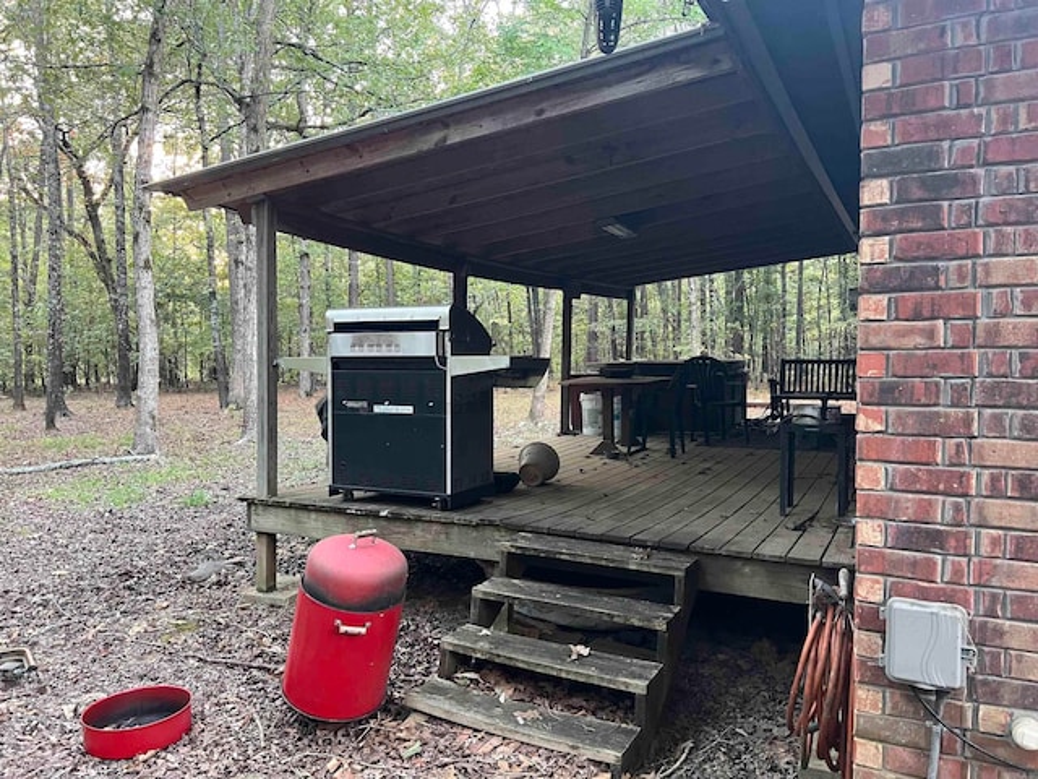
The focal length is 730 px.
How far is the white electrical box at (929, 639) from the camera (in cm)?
165.0
